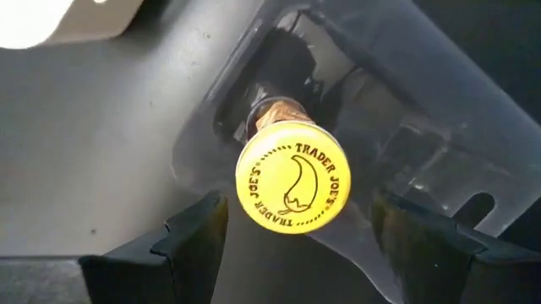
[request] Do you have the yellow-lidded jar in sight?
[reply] yes
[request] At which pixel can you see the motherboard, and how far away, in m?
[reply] not visible
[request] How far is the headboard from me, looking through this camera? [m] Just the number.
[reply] not in the image
